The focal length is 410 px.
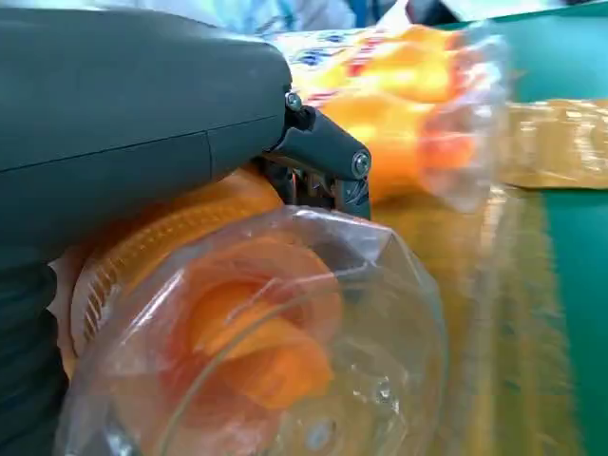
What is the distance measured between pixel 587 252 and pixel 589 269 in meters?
0.011

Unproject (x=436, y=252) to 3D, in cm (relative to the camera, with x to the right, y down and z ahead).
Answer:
(6.6, 1.2, 19.8)

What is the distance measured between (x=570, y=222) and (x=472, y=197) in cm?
4.9

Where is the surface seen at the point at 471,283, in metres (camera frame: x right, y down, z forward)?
(0.075, 0.025, 0.177)

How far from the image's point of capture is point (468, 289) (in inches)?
6.89

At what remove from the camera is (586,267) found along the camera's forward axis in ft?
0.553

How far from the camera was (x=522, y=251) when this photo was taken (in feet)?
0.607

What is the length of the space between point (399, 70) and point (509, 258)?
0.147 meters

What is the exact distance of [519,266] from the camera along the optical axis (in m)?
0.178

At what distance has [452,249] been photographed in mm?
196

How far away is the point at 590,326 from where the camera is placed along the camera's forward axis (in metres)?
0.148

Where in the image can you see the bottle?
(252, 361)

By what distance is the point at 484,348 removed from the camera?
15.2 centimetres

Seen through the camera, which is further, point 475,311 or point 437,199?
point 437,199

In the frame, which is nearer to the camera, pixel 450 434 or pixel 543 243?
pixel 450 434

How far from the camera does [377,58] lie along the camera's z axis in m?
0.276

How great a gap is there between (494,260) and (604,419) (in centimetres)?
7.8

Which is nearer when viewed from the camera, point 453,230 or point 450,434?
point 450,434
